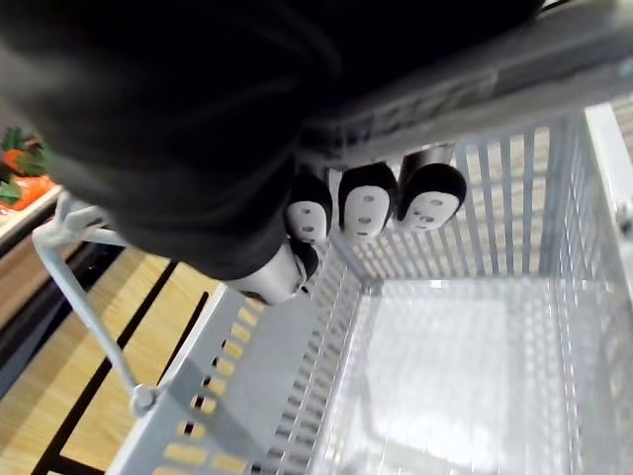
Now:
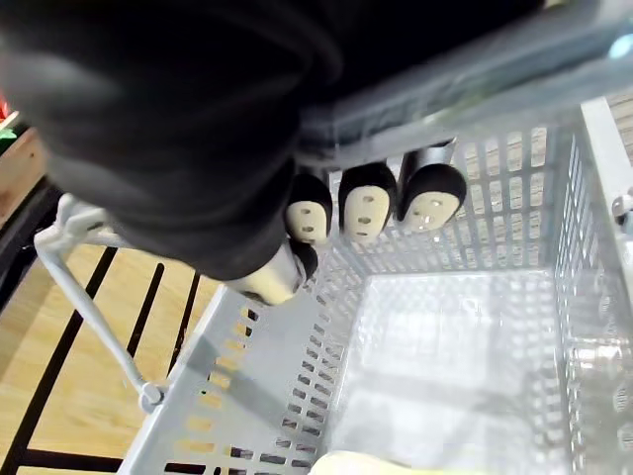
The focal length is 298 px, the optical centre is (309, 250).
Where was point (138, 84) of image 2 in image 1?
on the gripper
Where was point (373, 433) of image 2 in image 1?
out of view
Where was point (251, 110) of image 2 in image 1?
on the gripper
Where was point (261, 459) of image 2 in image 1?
out of view
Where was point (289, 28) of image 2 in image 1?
on the gripper
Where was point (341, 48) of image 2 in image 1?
on the gripper
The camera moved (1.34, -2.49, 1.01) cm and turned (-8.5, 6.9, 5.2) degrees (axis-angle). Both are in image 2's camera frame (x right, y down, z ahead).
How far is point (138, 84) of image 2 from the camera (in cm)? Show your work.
Same point in image 1: it moves with the camera, so can't triangulate
Depth ≈ 4.2 cm
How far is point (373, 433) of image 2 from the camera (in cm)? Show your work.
Same point in image 1: out of view, so can't triangulate
Depth ≈ 30.8 cm
